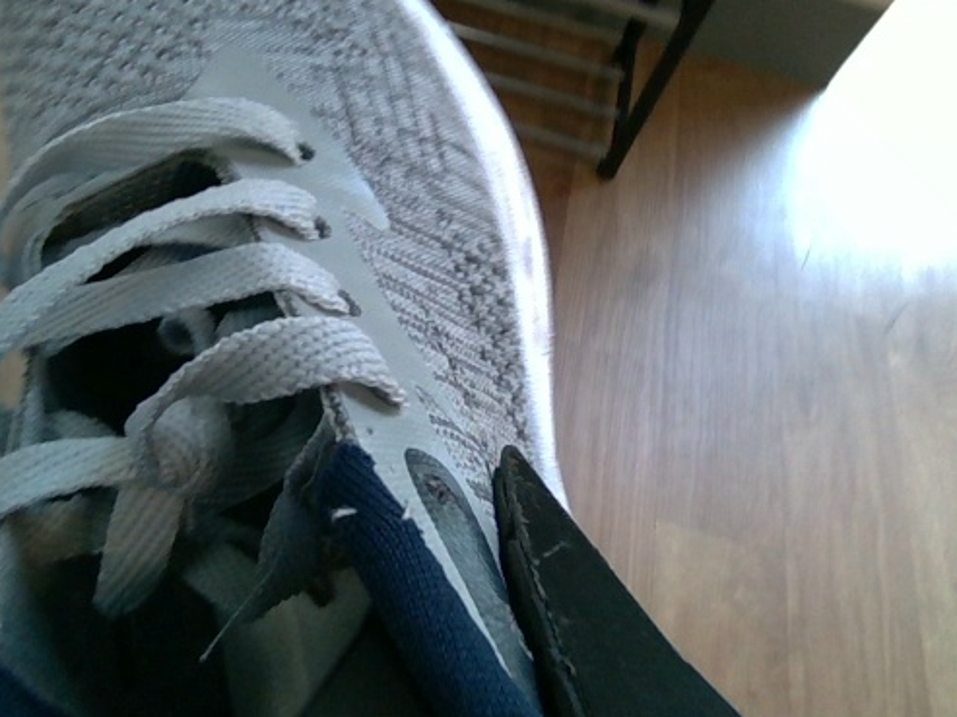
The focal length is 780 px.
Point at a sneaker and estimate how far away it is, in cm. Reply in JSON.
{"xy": [299, 494], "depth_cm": 7.7}
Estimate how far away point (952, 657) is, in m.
0.59
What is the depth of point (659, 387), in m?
0.68
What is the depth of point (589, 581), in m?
0.07
